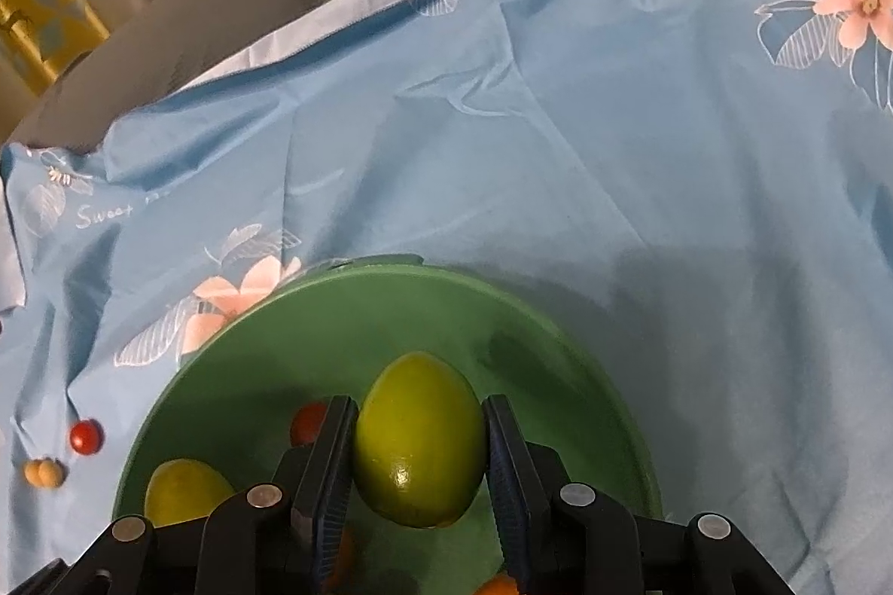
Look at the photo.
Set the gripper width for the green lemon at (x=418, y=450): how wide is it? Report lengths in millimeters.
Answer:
30
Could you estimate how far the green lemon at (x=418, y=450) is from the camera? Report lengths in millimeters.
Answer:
95
